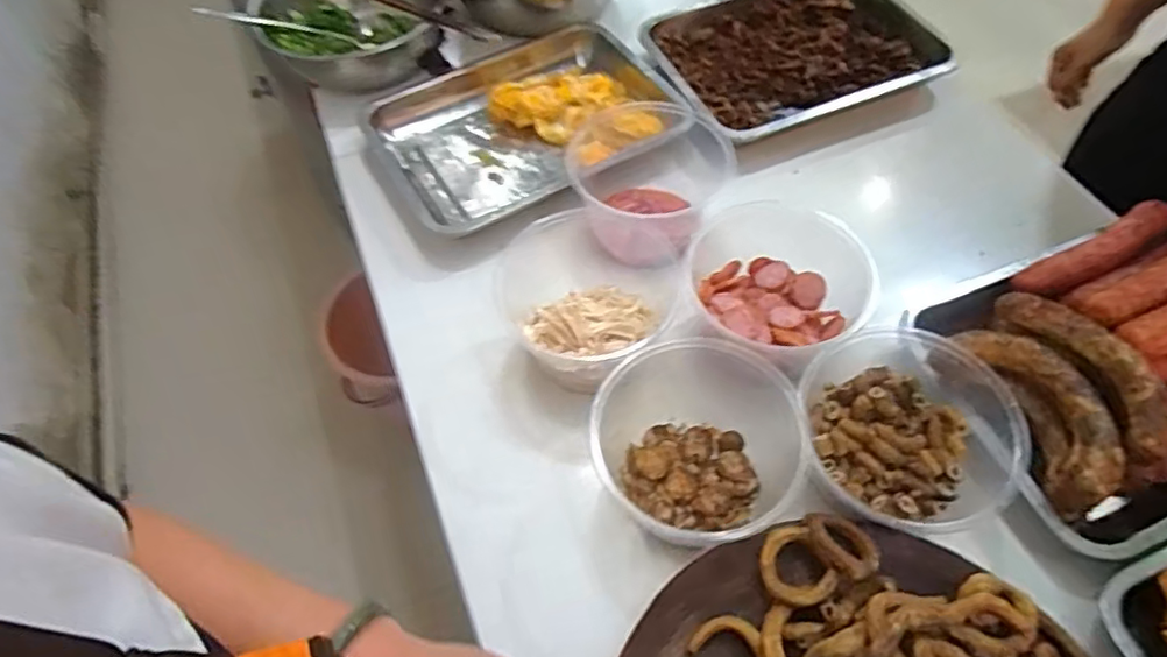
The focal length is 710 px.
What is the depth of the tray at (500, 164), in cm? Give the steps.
Edges: (392, 184), (646, 65)
Real size ≈ 35.0 cm
Size in the image = sqrt((646 - 392)^2 + (184 - 65)^2) = 280 px
Depth = focal length * real size / size in the image = 710 * 35.0 / 280 = 88.8 cm
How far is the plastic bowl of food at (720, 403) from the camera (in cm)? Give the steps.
Edges: (589, 442), (807, 442)
Real size ≈ 18.6 cm
Size in the image = 807 - 589 = 218 px
Depth = focal length * real size / size in the image = 710 * 18.6 / 218 = 60.6 cm
